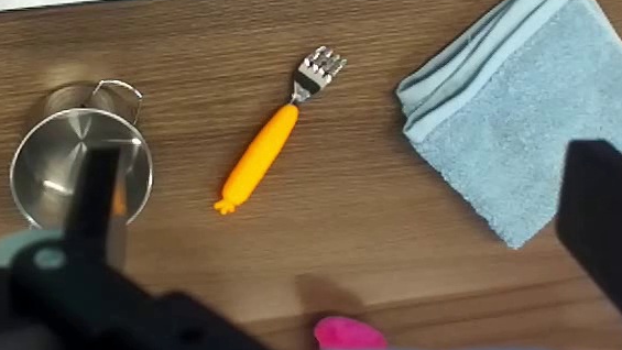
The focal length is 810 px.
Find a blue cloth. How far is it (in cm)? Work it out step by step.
Pixel: (533, 107)
Edge pixels: (442, 178), (619, 38)
Apparent span = sqrt((619 - 442)^2 + (178 - 38)^2) = 226 px
Actual span: about 16.4 cm
Distance from the camera = focal length * actual span / apparent span = 810 * 16.4 / 226 = 58.8 cm
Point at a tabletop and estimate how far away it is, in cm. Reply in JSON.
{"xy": [207, 36], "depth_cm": 60.1}
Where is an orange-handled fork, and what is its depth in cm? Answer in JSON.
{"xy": [274, 132], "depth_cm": 61.6}
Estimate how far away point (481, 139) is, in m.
0.62
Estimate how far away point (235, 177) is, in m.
0.62
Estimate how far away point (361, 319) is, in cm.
69.1
